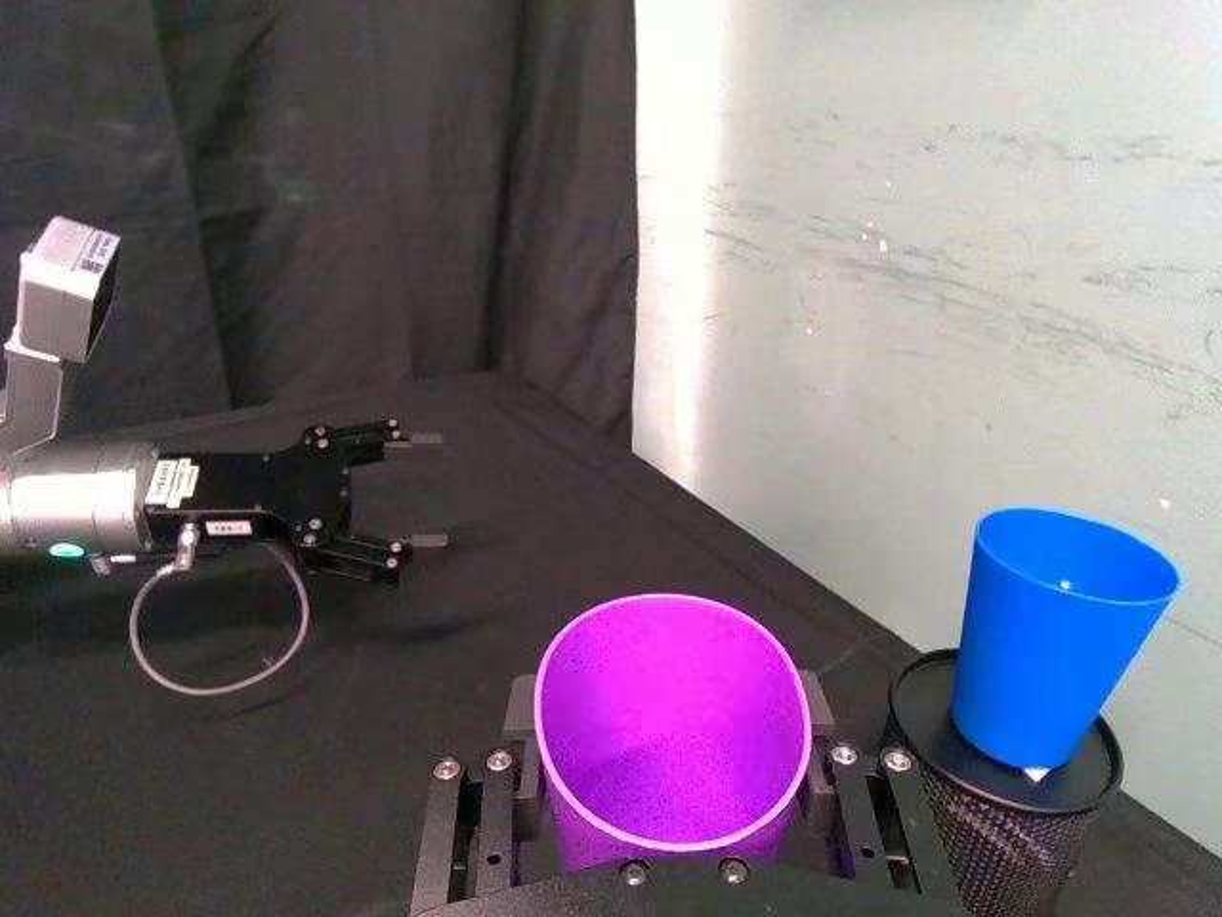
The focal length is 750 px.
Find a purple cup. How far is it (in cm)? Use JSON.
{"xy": [673, 715], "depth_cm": 17.0}
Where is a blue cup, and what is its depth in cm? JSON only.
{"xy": [1062, 658], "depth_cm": 24.6}
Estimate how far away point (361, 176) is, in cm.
77.0
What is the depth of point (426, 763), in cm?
38.7
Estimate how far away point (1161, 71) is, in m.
0.531
